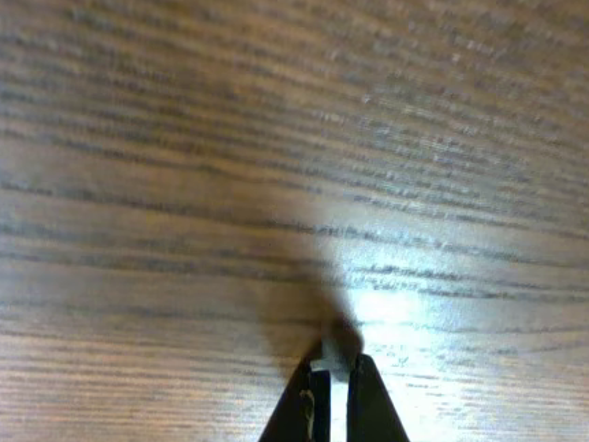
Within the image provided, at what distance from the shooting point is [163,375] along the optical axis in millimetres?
89

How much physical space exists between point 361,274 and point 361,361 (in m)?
0.02

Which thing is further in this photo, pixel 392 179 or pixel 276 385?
pixel 276 385

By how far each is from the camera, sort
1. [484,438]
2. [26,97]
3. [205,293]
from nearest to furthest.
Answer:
1. [26,97]
2. [205,293]
3. [484,438]

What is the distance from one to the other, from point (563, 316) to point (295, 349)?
0.213 ft

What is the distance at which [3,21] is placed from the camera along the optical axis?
0.184 ft

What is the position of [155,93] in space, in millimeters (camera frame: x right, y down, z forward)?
(-19, -18, 63)

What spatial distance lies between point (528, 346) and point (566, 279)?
2.0cm

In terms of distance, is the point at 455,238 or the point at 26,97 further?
the point at 455,238

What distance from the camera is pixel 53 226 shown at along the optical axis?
0.07 meters

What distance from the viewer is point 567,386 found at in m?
0.12

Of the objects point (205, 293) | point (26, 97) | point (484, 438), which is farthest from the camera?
point (484, 438)

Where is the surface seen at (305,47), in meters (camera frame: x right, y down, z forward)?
(0.002, -0.024, 0.063)

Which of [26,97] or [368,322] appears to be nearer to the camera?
[26,97]

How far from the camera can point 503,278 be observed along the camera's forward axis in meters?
0.09

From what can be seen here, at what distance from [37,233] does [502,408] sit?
117 mm

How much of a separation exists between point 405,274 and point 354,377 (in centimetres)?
2.4

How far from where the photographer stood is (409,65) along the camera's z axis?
67 millimetres

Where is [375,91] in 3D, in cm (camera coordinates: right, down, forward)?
(1.2, -2.0, 6.8)

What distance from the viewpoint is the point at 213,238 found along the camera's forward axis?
0.07 m

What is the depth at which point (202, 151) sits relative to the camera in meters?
0.07

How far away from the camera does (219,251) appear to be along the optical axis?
77mm
